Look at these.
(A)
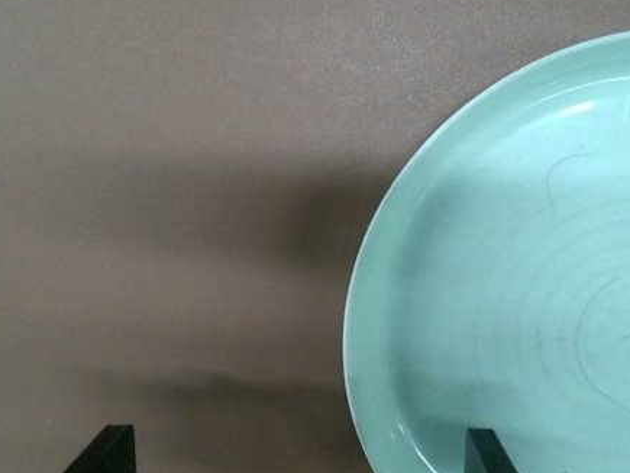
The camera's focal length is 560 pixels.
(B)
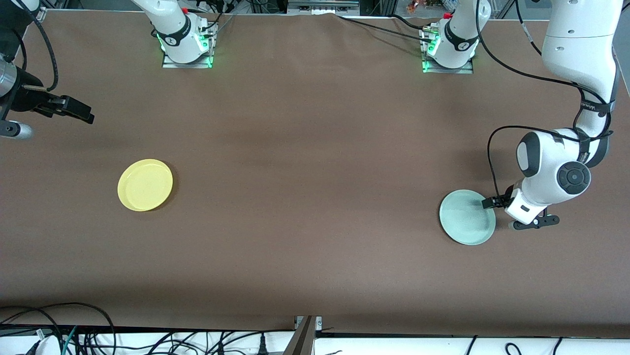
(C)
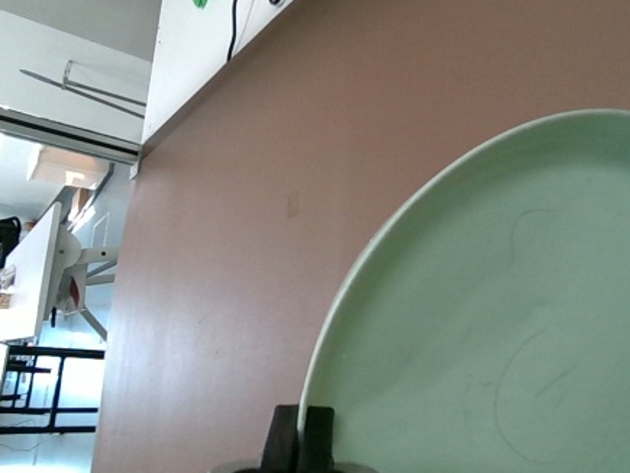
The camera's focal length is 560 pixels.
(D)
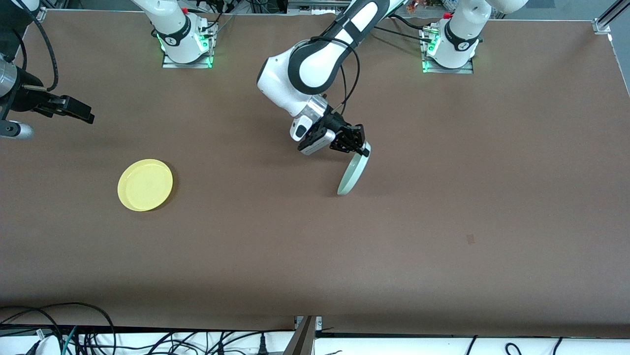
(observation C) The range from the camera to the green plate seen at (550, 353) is 17.2 cm.
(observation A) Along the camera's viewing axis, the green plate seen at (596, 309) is 17.4 cm out.
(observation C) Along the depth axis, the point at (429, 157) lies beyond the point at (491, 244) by 27.8 cm.
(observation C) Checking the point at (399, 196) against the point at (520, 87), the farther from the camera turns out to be the point at (399, 196).
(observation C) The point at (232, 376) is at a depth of 65.4 cm.
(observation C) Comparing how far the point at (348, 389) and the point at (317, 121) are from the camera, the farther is the point at (317, 121).
